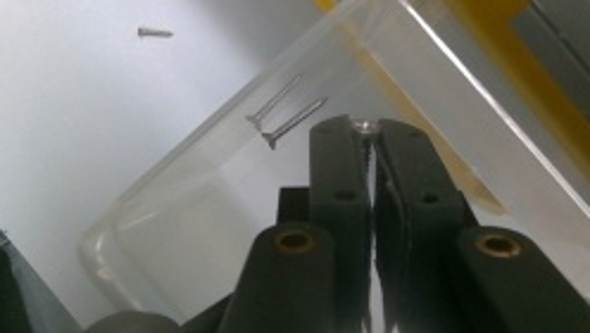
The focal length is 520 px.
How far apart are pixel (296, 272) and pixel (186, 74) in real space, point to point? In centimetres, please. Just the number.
34
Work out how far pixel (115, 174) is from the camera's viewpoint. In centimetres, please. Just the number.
39
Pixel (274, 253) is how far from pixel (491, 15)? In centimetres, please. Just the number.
13
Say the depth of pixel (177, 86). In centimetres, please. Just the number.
39
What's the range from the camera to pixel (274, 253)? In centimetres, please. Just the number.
7
